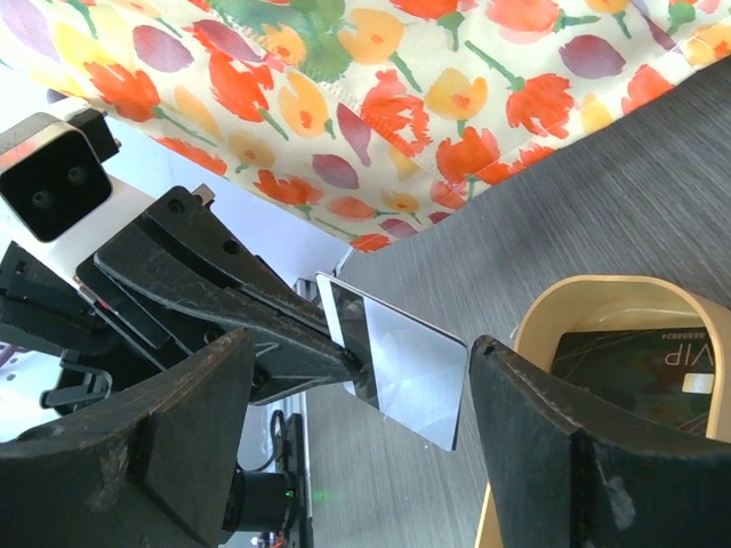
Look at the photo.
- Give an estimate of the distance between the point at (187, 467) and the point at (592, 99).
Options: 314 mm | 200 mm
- 200 mm
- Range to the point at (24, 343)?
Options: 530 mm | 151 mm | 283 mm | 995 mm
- 283 mm
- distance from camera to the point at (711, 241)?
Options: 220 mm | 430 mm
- 220 mm
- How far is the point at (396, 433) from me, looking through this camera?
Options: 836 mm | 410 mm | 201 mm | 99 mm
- 410 mm
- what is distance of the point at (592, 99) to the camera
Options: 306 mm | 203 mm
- 203 mm
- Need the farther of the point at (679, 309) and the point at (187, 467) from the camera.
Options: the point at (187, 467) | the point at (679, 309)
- the point at (679, 309)
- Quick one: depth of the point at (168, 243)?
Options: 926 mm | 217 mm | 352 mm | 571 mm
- 217 mm
